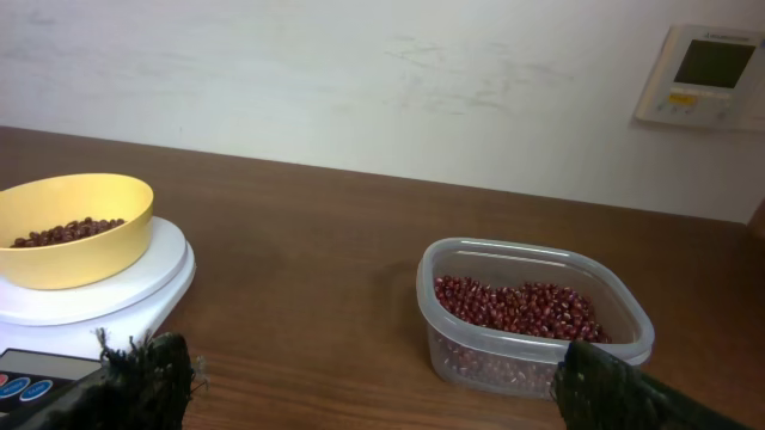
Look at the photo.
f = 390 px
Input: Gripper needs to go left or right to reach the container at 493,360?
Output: To center on the container at 493,360, the arm must translate right.
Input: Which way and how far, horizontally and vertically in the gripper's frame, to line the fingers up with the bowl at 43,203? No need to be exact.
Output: Aligning the claw with the bowl at 43,203 in gripper coordinates takes 29 cm left and 6 cm down.
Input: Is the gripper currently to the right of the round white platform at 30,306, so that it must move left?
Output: yes
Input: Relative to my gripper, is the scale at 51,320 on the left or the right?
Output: For alignment with the scale at 51,320, the direction of travel is left.
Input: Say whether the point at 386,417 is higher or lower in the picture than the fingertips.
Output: In the picture, the point at 386,417 appears lower than the fingertips.
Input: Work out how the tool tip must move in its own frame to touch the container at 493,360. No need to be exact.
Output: Measured from the fingertips in the gripper frame, the container at 493,360 lies 8 cm right, 13 cm down and 12 cm forward.
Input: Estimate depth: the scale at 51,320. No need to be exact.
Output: The distance from the camera to the scale at 51,320 is 27 cm.
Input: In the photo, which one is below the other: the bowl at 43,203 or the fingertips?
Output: The fingertips appear below the bowl at 43,203 in the photo.
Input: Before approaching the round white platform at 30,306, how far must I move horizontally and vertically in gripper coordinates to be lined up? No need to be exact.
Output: The alignment correction needed for the round white platform at 30,306 in gripper coordinates is 25 cm left and 10 cm down.
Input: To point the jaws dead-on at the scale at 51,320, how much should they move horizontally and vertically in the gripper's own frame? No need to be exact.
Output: Aligning the claw with the scale at 51,320 in the gripper's frame takes 23 cm left and 11 cm down.
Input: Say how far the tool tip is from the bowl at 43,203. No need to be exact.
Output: From the end effector fingertips to the bowl at 43,203 it is 37 cm.
